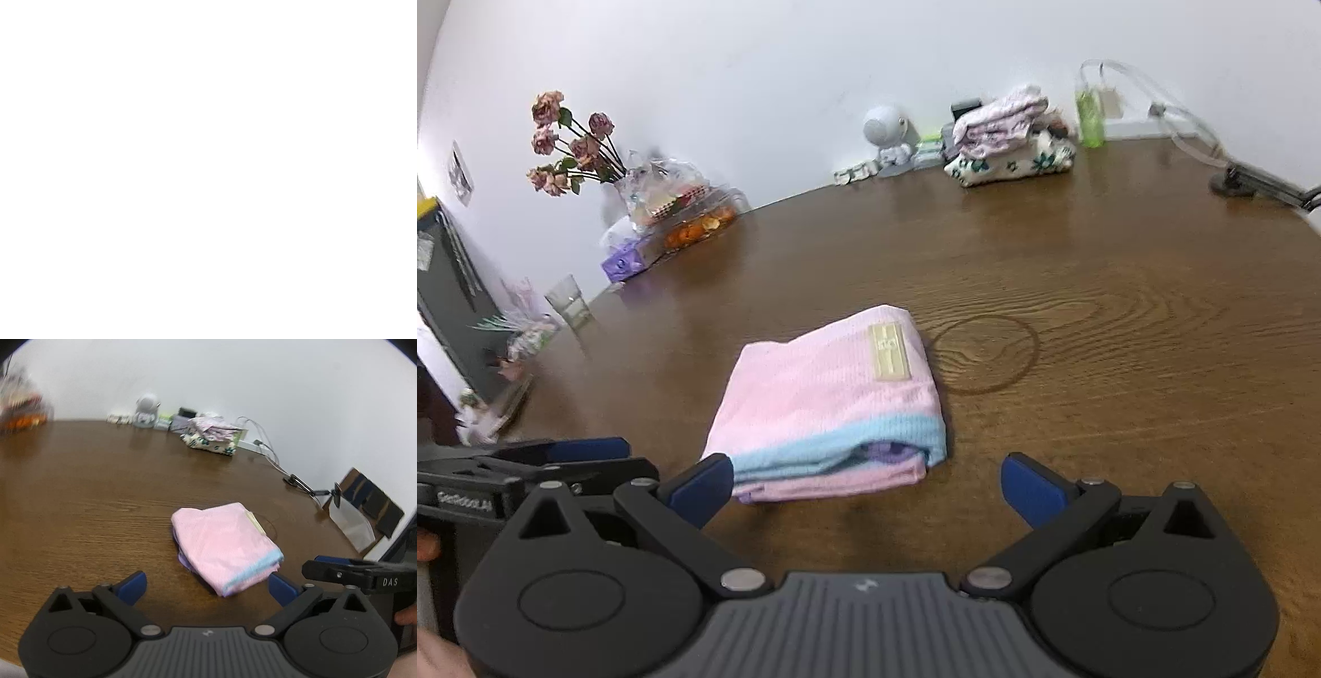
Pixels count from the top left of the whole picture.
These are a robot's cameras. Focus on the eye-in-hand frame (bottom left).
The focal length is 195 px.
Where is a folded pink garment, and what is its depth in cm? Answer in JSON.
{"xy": [224, 545], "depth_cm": 22.4}
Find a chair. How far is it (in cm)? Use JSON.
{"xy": [365, 506], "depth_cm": 71.4}
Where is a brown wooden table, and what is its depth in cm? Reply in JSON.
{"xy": [78, 501], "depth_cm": 24.1}
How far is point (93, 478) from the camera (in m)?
0.293
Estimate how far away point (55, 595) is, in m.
0.067
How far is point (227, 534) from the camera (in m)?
0.235
